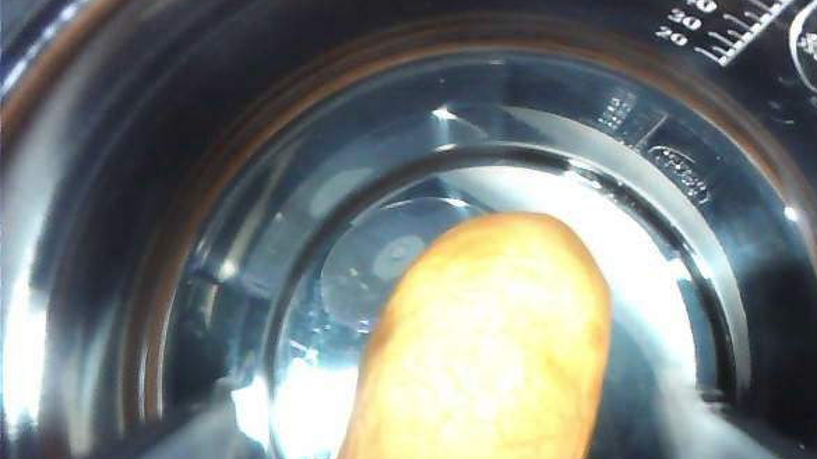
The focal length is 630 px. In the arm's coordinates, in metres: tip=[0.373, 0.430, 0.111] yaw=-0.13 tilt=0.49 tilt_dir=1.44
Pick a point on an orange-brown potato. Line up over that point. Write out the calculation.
Orange-brown potato: pixel (475, 416)
Going straight down, the gripper lands at: (457, 397)
Gap right in the image ~ 0.003 m
Gap up in the image ~ -0.003 m
Image right, in the arm's axes = (cos(yaw), sin(yaw)) = (cos(-0.13), sin(-0.13)) = (0.992, -0.130)
Image up, in the arm's axes = (-sin(yaw), cos(yaw)) = (0.130, 0.992)
Move = gap right * image right + gap up * image up = 0.003 * (0.992, -0.130) + (-0.003) * (0.130, 0.992) = (0.003, -0.003) m
New position = tip + move = (0.373, 0.430) + (0.003, -0.003) = (0.376, 0.427) m
Distance to move = sqrt(0.003**2 + (-0.003)**2) = 0.004 m
Already lined up (within 0.02 m)? 0.004 < 0.02, so yes
